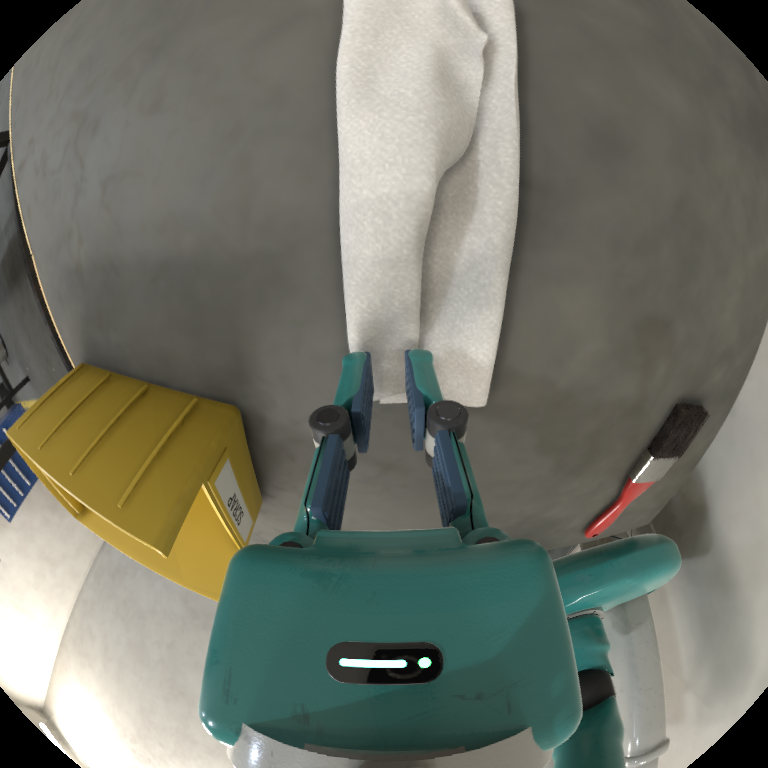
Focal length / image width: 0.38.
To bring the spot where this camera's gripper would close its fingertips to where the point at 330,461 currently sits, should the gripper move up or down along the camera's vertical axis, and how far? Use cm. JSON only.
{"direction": "down", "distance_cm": 2.2}

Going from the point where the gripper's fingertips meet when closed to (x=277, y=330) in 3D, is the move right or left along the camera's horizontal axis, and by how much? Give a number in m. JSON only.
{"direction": "left", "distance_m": 0.066}

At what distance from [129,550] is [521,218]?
42.9 centimetres

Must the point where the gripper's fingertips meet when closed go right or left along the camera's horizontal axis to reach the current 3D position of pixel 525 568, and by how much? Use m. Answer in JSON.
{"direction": "right", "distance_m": 0.025}

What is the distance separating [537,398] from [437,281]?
0.343 feet

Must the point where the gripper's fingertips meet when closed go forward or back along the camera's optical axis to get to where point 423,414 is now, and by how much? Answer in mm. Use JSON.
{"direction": "back", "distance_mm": 29}

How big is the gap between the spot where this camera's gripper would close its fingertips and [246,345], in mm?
102

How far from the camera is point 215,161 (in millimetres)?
107

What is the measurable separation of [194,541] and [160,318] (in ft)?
0.724

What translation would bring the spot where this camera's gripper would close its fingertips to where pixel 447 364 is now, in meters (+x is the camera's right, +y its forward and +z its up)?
(0.034, 0.028, 0.013)

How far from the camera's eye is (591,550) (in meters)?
0.367

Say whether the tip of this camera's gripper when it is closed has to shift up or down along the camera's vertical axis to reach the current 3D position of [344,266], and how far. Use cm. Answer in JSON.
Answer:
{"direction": "up", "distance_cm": 5.7}

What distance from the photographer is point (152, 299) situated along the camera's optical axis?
158 millimetres

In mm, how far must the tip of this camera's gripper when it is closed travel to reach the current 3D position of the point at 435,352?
42

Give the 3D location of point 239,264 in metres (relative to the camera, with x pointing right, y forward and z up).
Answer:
(-0.082, 0.143, 0.068)

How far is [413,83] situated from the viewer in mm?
74

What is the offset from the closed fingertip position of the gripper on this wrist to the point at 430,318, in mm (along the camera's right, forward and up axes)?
(22, 16, 37)

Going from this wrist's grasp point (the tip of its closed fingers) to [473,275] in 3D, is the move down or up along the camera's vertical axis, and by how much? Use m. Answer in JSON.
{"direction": "up", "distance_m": 0.054}

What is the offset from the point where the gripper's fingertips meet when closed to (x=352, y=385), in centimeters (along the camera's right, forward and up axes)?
(-1.5, -1.8, 0.1)

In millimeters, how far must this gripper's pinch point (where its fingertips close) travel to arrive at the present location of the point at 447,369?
47
